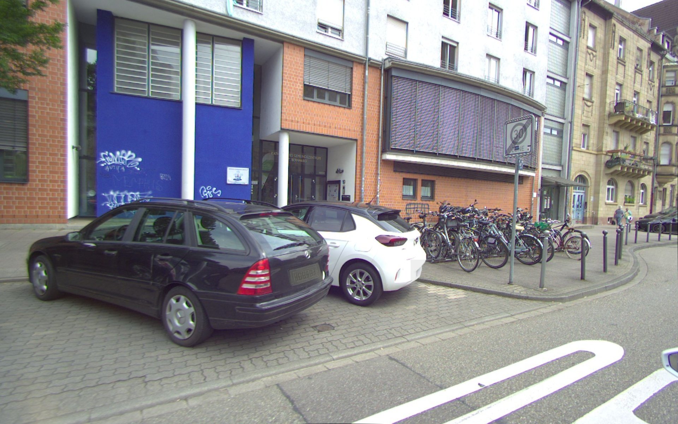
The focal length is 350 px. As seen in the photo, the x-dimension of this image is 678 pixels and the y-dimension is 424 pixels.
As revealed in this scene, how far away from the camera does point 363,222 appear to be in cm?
516

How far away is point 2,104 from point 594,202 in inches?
1345

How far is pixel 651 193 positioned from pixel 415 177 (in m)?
31.4

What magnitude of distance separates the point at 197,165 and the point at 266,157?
4.22m

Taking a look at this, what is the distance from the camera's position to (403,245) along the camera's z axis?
5298 millimetres

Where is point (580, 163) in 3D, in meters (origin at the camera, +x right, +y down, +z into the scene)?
(18.06, -3.75, 26.35)

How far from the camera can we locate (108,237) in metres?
4.15

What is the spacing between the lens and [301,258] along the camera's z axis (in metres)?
3.80

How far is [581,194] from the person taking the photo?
89.3 ft

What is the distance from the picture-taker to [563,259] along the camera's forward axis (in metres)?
9.18

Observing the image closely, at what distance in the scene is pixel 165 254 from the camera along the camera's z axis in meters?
3.58

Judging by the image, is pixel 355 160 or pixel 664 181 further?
pixel 664 181

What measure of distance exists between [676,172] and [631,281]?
139 feet

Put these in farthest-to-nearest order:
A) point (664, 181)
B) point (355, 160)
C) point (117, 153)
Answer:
point (664, 181), point (355, 160), point (117, 153)

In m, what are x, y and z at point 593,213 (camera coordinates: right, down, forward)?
(19.62, -0.05, 27.11)

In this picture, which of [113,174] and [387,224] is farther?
[113,174]

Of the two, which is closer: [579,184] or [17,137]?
[17,137]

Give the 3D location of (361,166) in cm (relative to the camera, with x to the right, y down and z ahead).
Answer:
(92, -210, 1588)

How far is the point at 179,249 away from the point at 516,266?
23.2 ft

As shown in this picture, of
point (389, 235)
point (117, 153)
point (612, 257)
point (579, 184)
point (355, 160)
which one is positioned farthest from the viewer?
point (579, 184)

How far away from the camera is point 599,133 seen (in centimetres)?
2699

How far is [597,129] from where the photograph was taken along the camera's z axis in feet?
87.7

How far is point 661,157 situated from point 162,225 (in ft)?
146
